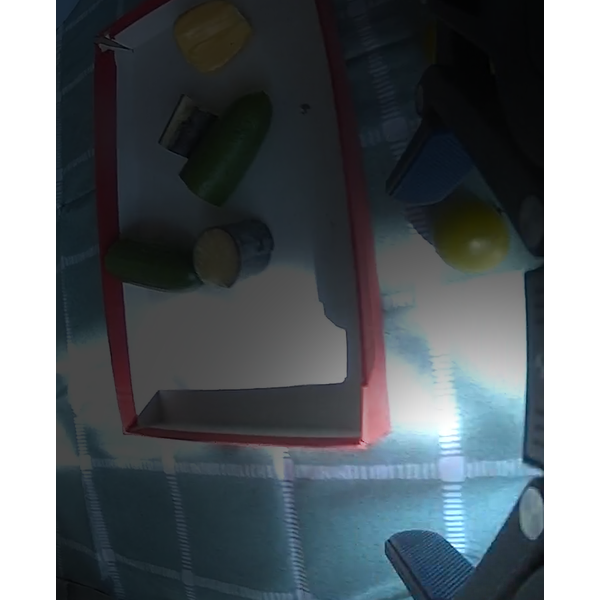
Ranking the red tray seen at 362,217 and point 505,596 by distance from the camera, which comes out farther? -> red tray seen at 362,217
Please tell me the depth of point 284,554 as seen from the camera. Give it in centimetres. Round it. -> 29
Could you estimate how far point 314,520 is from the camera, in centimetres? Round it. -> 27
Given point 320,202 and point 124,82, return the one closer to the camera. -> point 320,202
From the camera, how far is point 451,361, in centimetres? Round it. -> 24
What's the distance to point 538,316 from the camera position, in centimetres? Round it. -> 6
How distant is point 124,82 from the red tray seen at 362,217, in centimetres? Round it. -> 25
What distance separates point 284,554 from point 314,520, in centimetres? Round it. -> 4
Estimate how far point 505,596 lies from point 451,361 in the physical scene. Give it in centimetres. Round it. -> 18
